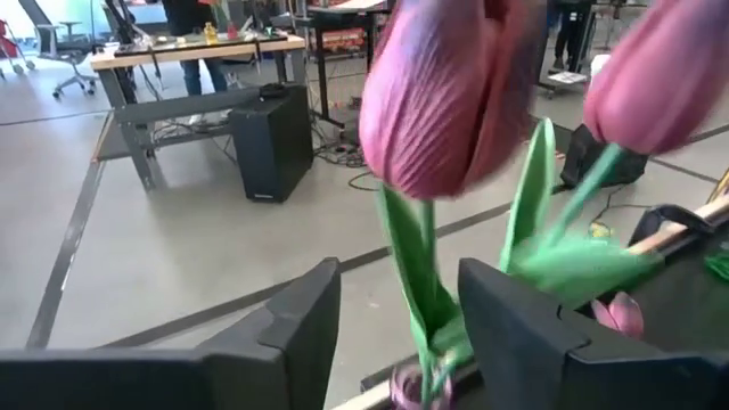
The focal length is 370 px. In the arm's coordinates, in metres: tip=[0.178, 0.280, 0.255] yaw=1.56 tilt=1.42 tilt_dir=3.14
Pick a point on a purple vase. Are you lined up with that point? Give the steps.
Purple vase: pixel (406, 379)
Going straight down, the gripper lands at: (401, 272)
Error right in the picture ≈ 0.007 m
Error up in the picture ≈ 0.045 m, ignoring height (the point only appears below the landing spot because of the viewpoint)
Picture right, in the arm's axes = (cos(yaw), sin(yaw)) = (cos(1.56), sin(1.56)) = (0.011, 1.000)
Picture up, in the arm's axes = (-sin(yaw), cos(yaw)) = (-1.000, 0.011)
Move = error right × picture right + error up × picture up = 0.007 × (0.011, 1.000) + 0.045 × (-1.000, 0.011) = (-0.045, 0.007) m
Target = tip + move = (0.178, 0.280) + (-0.045, 0.007) = (0.133, 0.287) m
Length of the move = √((-0.045)² + 0.007²) = 0.046 m
Lined up (within 0.02 m)? 0.046 ≥ 0.02, so no
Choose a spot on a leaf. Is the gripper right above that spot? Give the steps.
Leaf: pixel (530, 204)
Going straight down, the gripper lands at: (401, 272)
Error right in the picture ≈ 0.057 m
Error up in the picture ≈ 0.051 m
Picture right, in the arm's axes = (cos(yaw), sin(yaw)) = (cos(1.56), sin(1.56)) = (0.011, 1.000)
Picture up, in the arm's axes = (-sin(yaw), cos(yaw)) = (-1.000, 0.011)
Move = error right × picture right + error up × picture up = 0.057 × (0.011, 1.000) + 0.051 × (-1.000, 0.011) = (-0.050, 0.058) m
Target = tip + move = (0.178, 0.280) + (-0.050, 0.058) = (0.128, 0.338) m
Length of the move = √((-0.050)² + 0.058²) = 0.077 m
Lined up (within 0.02 m)? 0.077 ≥ 0.02, so no
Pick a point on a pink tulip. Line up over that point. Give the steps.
Pink tulip: pixel (656, 89)
Going straight down, the gripper lands at: (401, 272)
Error right in the picture ≈ 0.074 m
Error up in the picture ≈ 0.022 m
Picture right, in the arm's axes = (cos(yaw), sin(yaw)) = (cos(1.56), sin(1.56)) = (0.011, 1.000)
Picture up, in the arm's axes = (-sin(yaw), cos(yaw)) = (-1.000, 0.011)
Move = error right × picture right + error up × picture up = 0.074 × (0.011, 1.000) + 0.022 × (-1.000, 0.011) = (-0.021, 0.074) m
Target = tip + move = (0.178, 0.280) + (-0.021, 0.074) = (0.157, 0.354) m
Length of the move = √((-0.021)² + 0.074²) = 0.077 m
Lined up already (within 0.02 m)? 0.077 ≥ 0.02, so no
